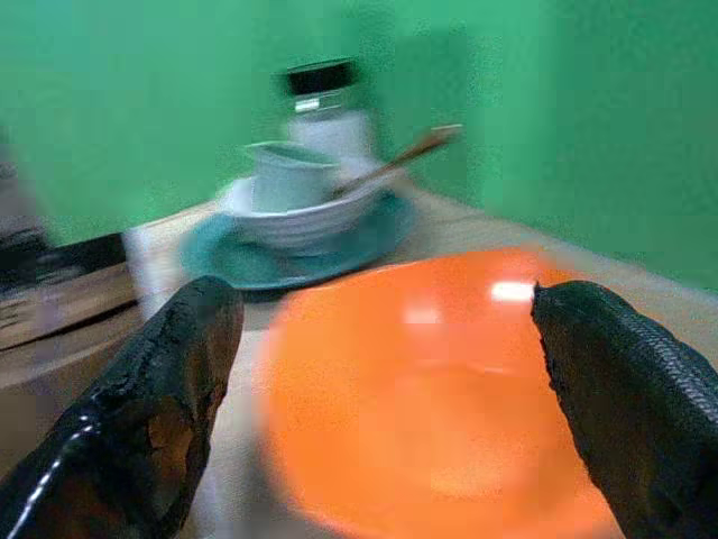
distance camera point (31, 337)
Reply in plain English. The camera sees point (31, 337) at a depth of 76.7cm.
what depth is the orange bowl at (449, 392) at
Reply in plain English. In camera coordinates, the orange bowl at (449, 392) has a depth of 25.2cm.
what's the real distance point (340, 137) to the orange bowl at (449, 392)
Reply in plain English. The distance of point (340, 137) from the orange bowl at (449, 392) is about 37.2cm.
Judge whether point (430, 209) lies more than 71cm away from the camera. nope
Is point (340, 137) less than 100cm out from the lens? yep
